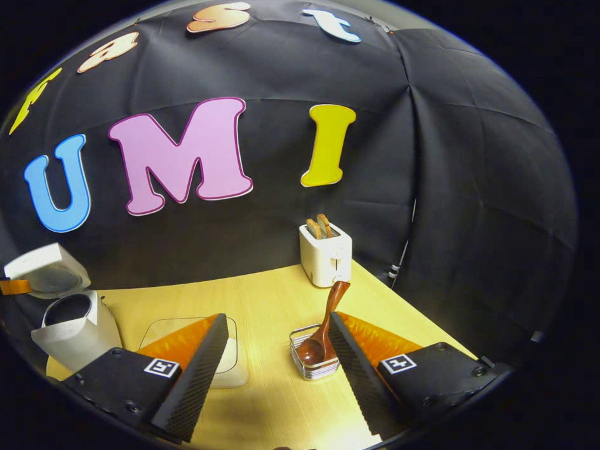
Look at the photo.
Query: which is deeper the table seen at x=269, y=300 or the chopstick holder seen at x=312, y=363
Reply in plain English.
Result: Between the table seen at x=269, y=300 and the chopstick holder seen at x=312, y=363, the one lying at greater depth is the table.
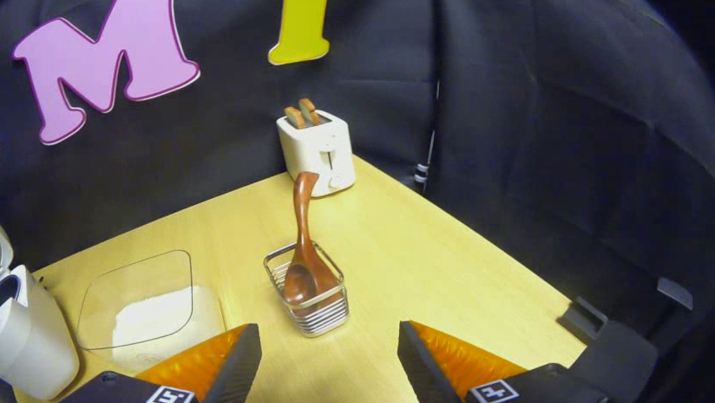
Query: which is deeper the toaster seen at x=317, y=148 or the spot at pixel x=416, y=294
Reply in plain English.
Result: Between the toaster seen at x=317, y=148 and the spot at pixel x=416, y=294, the one lying at greater depth is the toaster seen at x=317, y=148.
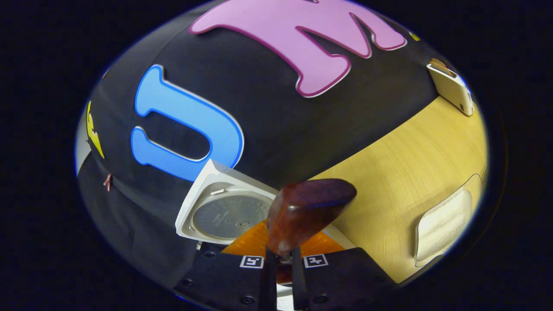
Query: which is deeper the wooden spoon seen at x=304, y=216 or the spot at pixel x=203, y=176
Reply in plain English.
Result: Between the wooden spoon seen at x=304, y=216 and the spot at pixel x=203, y=176, the one lying at greater depth is the spot at pixel x=203, y=176.
